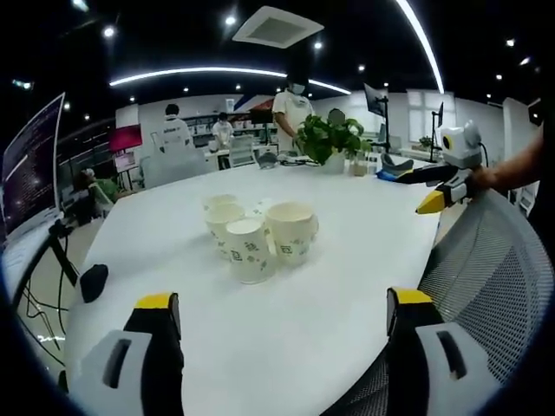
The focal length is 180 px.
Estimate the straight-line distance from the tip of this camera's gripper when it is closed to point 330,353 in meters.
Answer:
0.122

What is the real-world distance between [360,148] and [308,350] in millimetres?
841

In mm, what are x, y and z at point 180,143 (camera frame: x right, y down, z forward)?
(-1281, -814, 1972)

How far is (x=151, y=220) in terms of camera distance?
486 millimetres

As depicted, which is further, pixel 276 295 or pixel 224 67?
pixel 224 67

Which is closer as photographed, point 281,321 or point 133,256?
point 281,321

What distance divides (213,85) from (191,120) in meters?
1.242

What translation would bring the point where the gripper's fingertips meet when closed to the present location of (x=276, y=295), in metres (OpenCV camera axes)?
(-0.005, 0.072, 0.112)

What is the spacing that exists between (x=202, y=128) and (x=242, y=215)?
5293mm

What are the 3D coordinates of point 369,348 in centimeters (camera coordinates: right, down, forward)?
(9.8, 15.7, 14.0)

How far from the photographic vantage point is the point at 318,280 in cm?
25.6

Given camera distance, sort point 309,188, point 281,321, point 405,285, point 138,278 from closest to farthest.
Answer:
point 281,321 → point 405,285 → point 138,278 → point 309,188

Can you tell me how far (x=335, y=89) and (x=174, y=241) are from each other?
6398 millimetres

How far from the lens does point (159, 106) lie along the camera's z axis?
12.028 feet

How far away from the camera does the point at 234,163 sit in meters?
3.041

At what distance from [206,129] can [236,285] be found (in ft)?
17.768

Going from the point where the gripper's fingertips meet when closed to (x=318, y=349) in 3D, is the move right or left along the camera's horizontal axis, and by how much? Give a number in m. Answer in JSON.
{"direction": "right", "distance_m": 0.043}

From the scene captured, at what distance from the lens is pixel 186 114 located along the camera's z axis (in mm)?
4251

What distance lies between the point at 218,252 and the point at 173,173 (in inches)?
36.25

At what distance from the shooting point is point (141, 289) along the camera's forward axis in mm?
225

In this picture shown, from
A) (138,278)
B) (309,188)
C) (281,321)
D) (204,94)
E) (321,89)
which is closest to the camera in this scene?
(281,321)

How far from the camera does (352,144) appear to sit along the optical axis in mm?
788

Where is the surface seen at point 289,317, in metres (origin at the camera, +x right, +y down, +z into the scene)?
(0.009, 0.137, 0.198)

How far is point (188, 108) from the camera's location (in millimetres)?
4234

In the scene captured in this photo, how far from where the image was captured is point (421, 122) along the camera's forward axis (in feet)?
12.380

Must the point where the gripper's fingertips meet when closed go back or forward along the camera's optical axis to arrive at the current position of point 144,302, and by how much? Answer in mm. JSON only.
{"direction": "back", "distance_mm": 55}

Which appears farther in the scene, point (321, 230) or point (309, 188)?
point (309, 188)
